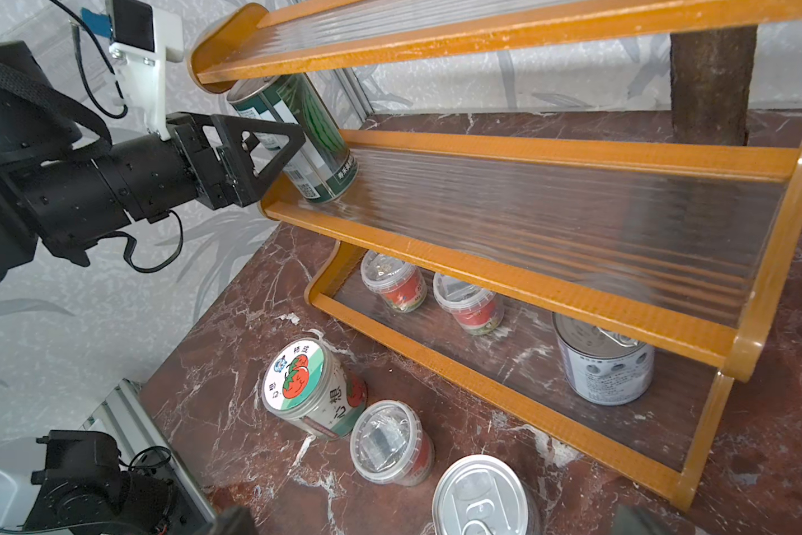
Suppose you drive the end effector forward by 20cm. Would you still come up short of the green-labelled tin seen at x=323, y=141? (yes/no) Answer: Yes
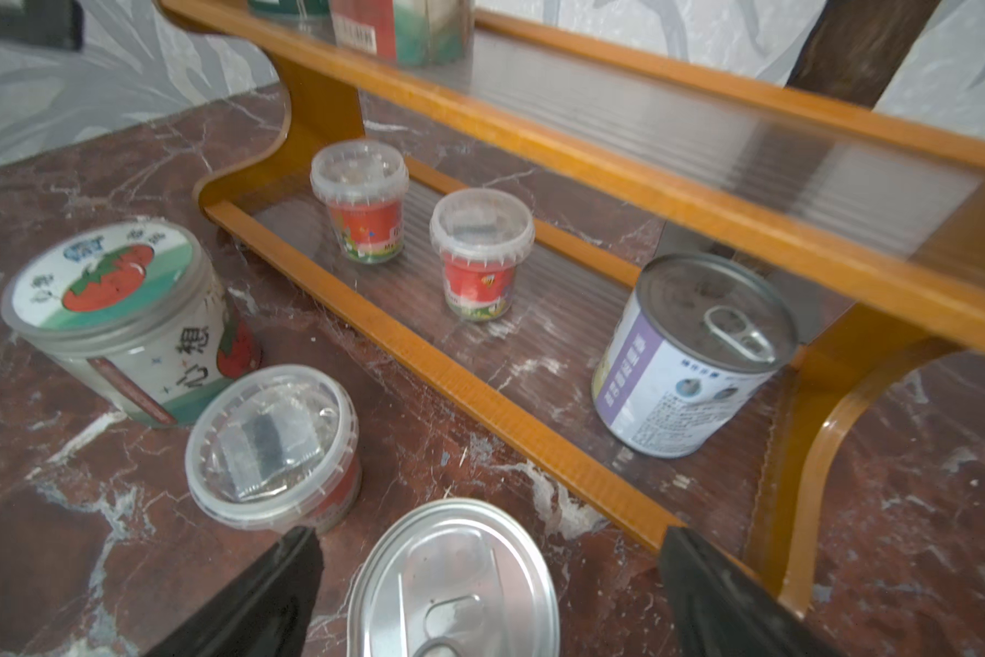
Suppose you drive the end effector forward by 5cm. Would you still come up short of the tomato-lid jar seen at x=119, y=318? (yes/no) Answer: Yes
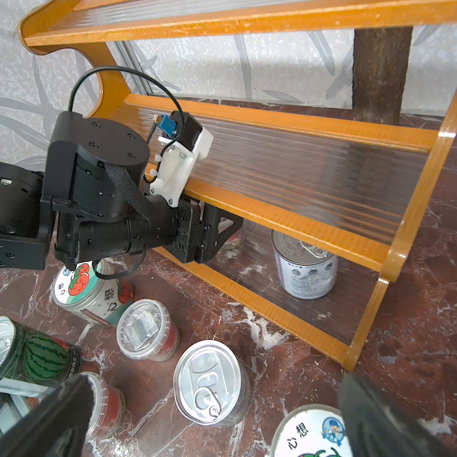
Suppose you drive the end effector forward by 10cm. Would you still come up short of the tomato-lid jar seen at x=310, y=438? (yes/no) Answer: No
